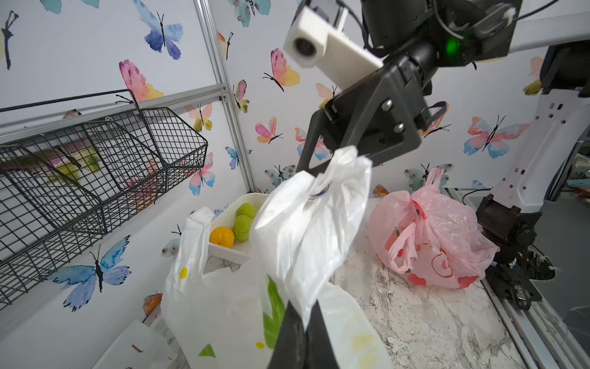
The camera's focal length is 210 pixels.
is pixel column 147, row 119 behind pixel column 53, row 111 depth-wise Yep.
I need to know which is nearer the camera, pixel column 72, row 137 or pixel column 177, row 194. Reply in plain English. Closer: pixel column 72, row 137
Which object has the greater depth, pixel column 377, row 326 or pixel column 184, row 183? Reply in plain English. Looks like pixel column 184, row 183.
